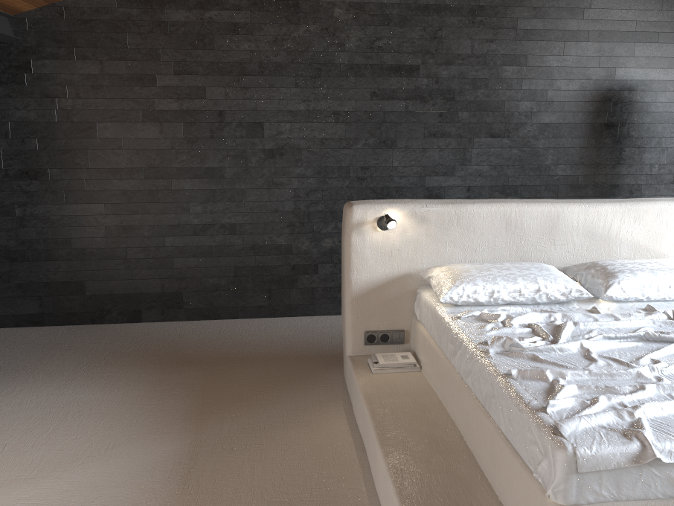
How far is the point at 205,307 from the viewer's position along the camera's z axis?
526 cm

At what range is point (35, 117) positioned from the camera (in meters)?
4.80

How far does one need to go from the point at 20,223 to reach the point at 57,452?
2302 mm

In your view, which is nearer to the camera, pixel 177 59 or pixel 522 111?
pixel 177 59

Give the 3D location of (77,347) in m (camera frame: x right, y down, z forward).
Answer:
(-1.83, 0.66, 4.68)

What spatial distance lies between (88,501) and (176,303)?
8.15 ft

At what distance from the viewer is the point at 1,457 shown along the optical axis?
3193mm

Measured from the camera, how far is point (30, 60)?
471 cm

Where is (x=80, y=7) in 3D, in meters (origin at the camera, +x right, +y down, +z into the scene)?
(-1.83, -1.76, 4.69)

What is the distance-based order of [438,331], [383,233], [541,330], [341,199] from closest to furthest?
[541,330], [438,331], [383,233], [341,199]

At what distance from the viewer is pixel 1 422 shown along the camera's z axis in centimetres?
355

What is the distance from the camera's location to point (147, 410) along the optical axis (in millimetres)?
3694

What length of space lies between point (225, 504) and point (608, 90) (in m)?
4.40

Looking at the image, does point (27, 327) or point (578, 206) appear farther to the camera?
point (27, 327)

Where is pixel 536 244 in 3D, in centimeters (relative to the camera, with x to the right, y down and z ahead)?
(120, -5, 395)

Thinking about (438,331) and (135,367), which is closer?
(438,331)

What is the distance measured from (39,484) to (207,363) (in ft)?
5.02

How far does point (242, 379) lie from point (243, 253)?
4.42 ft

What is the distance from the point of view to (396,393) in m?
3.43

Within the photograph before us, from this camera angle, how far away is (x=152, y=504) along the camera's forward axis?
9.22 feet

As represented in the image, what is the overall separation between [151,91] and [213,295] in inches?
64.0

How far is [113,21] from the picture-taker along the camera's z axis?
4735 mm

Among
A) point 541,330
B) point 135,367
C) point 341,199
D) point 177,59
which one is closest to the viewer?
point 541,330
